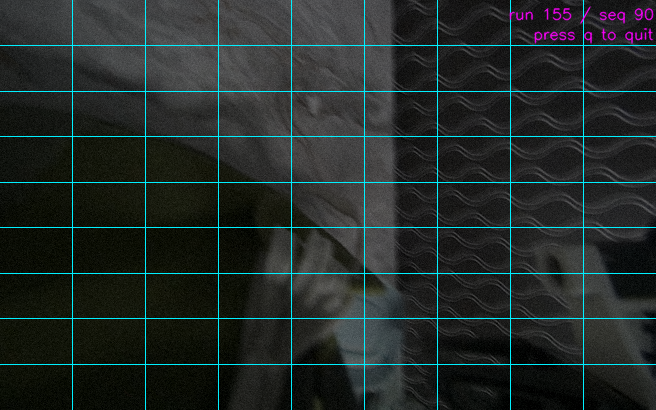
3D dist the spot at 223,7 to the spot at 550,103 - 0.52 metres
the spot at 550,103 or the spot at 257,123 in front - the spot at 257,123
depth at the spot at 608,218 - 0.44 metres
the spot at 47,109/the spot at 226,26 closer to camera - the spot at 47,109
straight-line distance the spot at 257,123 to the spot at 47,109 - 0.10 metres
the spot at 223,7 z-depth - 0.14 metres
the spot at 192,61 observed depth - 0.13 metres
